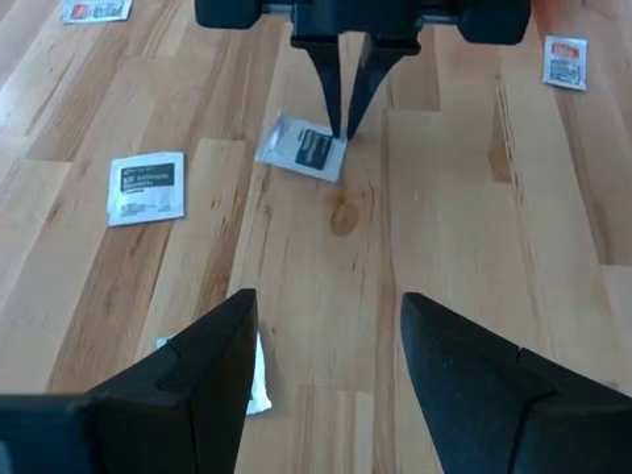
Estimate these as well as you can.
Prompt: Work out how far the point at 266,228 is from the tilted packet @ 304,146.
A) 7.2 cm B) 3.9 cm C) 1.2 cm D) 2.1 cm
Response: A

Prompt: From where this photo was taken, how far away is the tilted packet @ 304,146?
A) 17.4 cm B) 9.8 cm C) 5.6 cm D) 30.7 cm
Response: D

Prompt: Quick check: how far is the point at 41,383 from the point at 541,262?
A) 7.9 cm B) 29.7 cm C) 15.3 cm
Response: B

Prompt: How far back from the lens is the point at 215,360?
A) 6.7 cm B) 3.2 cm
Response: A

Prompt: The point at 266,228 — depth?
A) 17.7 cm B) 27.5 cm
Response: B

Prompt: Which is nearest the camera out of the point at 41,383 and the point at 561,233?
A) the point at 561,233 B) the point at 41,383
Response: B

